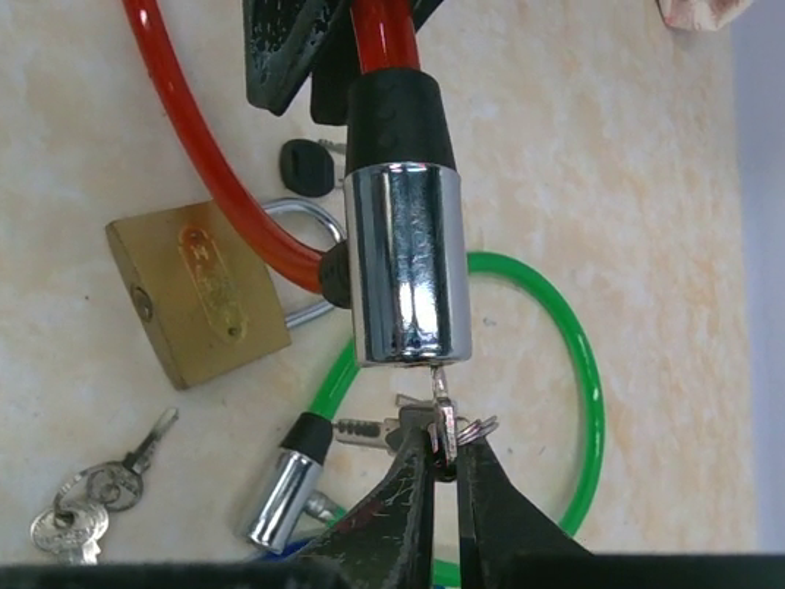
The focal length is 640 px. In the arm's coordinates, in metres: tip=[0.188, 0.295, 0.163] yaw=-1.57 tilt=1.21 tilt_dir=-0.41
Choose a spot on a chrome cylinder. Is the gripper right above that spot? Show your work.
Chrome cylinder: at (404, 205)
Where the gripper would land: (182, 447)
Error right in the picture ≈ -0.031 m (measured in the arm's xy plane; from this camera angle, the point appears right of the landing spot)
Error up in the picture ≈ 0.046 m
Picture right, in the arm's axes = (cos(yaw), sin(yaw)) = (cos(-1.57), sin(-1.57)) = (0.001, -1.000)
Picture up, in the arm's axes = (-sin(yaw), cos(yaw)) = (1.000, 0.001)
Move = error right × picture right + error up × picture up = -0.031 × (0.001, -1.000) + 0.046 × (1.000, 0.001) = (0.046, 0.031) m
Goal = tip + move = (0.188, 0.295) + (0.046, 0.031) = (0.234, 0.326) m
Distance to move = √(0.046² + 0.031²) = 0.055 m
Lined up (within 0.02 m)? 0.055 ≥ 0.02, so no
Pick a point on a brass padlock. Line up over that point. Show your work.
Brass padlock: at (194, 271)
Where the gripper would land: (182, 447)
Error right in the picture ≈ -0.009 m
Error up in the picture ≈ 0.067 m
Picture right, in the arm's axes = (cos(yaw), sin(yaw)) = (cos(-1.57), sin(-1.57)) = (0.001, -1.000)
Picture up, in the arm's axes = (-sin(yaw), cos(yaw)) = (1.000, 0.001)
Move = error right × picture right + error up × picture up = -0.009 × (0.001, -1.000) + 0.067 × (1.000, 0.001) = (0.067, 0.009) m
Goal = tip + move = (0.188, 0.295) + (0.067, 0.009) = (0.255, 0.304) m
Distance to move = √(0.067² + 0.009²) = 0.068 m
Lined up to begin with (within 0.02 m)? 0.068 ≥ 0.02, so no
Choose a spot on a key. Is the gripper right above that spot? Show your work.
Key: at (68, 528)
Where the gripper would land: (182, 447)
Error right in the picture ≈ -0.039 m
Error up in the picture ≈ -0.028 m
Picture right, in the arm's axes = (cos(yaw), sin(yaw)) = (cos(-1.57), sin(-1.57)) = (0.001, -1.000)
Picture up, in the arm's axes = (-sin(yaw), cos(yaw)) = (1.000, 0.001)
Move = error right × picture right + error up × picture up = -0.039 × (0.001, -1.000) + (-0.028) × (1.000, 0.001) = (-0.028, 0.039) m
Goal = tip + move = (0.188, 0.295) + (-0.028, 0.039) = (0.160, 0.334) m
Distance to move = √((-0.028)² + 0.039²) = 0.048 m
Lined up (within 0.02 m)? 0.048 ≥ 0.02, so no
